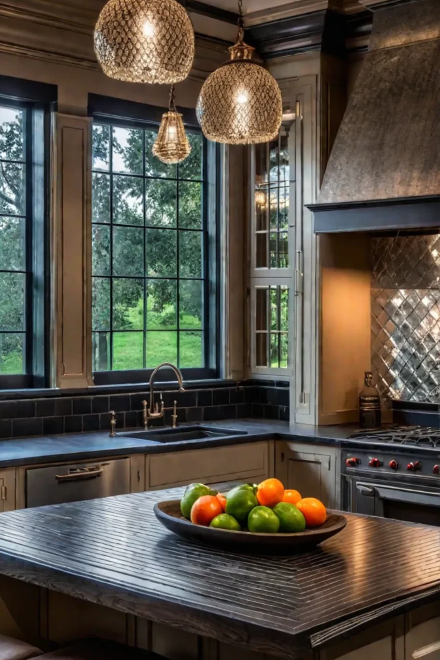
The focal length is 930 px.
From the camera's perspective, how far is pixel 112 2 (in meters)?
2.58

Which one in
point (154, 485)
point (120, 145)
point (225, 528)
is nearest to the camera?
point (225, 528)

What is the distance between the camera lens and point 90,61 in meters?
5.14

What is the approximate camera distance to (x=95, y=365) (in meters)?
5.34

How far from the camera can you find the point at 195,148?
19.4 feet

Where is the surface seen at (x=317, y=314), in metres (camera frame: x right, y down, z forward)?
(0.57, -0.09, 5.43)

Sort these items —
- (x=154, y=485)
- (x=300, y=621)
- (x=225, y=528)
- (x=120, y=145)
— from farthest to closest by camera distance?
1. (x=120, y=145)
2. (x=154, y=485)
3. (x=225, y=528)
4. (x=300, y=621)

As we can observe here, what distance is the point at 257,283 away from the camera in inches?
232

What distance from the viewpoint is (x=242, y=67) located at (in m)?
2.93

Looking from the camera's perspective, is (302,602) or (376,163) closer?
(302,602)

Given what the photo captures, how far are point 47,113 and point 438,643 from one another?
11.9ft

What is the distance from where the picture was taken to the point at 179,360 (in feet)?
19.1

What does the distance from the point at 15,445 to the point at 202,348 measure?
1.73 m

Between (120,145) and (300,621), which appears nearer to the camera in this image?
(300,621)

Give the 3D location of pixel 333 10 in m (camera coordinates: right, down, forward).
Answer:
(0.65, -1.83, 5.33)

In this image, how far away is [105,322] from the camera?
541 cm

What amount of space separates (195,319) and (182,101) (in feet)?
4.43

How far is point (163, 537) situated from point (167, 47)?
141cm

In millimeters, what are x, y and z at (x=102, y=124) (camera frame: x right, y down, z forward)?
(-681, -1195, 5389)

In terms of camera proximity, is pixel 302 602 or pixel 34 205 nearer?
pixel 302 602

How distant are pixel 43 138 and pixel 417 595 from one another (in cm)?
357

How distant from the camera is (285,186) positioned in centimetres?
572

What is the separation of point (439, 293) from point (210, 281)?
1460 mm
